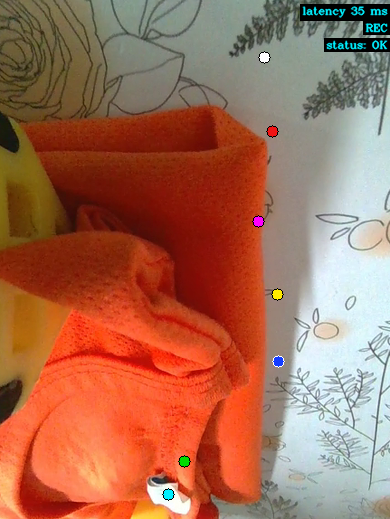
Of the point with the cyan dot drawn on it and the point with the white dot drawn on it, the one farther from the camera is the point with the cyan dot drawn on it.
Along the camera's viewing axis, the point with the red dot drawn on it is 7.7 centimetres out.
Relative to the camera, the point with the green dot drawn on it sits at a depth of 11.9 centimetres.
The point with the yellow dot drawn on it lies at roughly 10.8 centimetres from the camera.
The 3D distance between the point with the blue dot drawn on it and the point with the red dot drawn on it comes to 8.6 centimetres.
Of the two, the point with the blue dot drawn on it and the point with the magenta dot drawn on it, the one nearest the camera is the point with the magenta dot drawn on it.
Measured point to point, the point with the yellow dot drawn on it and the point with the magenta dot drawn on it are 3.7 centimetres apart.
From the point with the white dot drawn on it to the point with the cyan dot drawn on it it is 14.2 centimetres.
